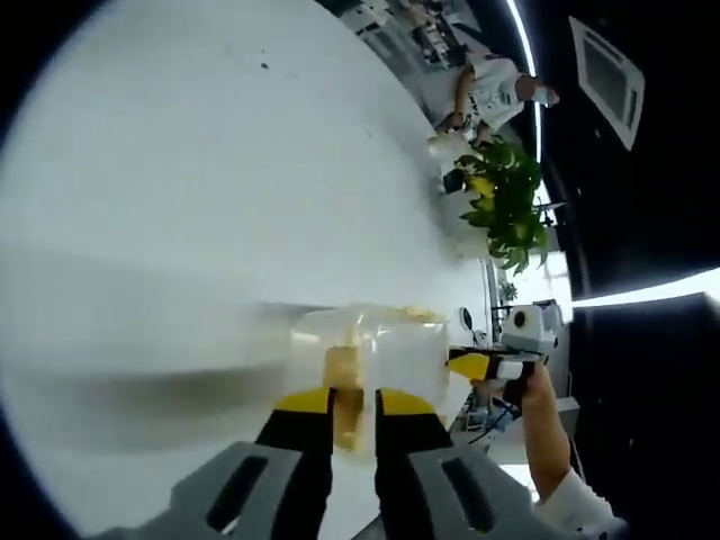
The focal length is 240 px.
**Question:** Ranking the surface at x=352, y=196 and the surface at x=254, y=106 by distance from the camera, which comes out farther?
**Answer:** surface at x=352, y=196

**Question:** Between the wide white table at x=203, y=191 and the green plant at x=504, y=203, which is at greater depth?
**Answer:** green plant

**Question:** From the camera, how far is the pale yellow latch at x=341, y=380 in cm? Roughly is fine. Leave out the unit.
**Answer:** 11

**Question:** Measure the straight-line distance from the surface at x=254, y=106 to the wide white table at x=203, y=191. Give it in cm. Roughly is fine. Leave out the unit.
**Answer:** 11

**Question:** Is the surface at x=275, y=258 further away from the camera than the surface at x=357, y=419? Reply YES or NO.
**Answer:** YES

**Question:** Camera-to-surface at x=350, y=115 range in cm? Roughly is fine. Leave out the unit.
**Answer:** 31

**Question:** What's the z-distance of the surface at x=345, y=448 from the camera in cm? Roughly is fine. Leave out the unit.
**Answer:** 11

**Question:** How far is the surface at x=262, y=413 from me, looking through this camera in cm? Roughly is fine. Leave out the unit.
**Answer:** 14

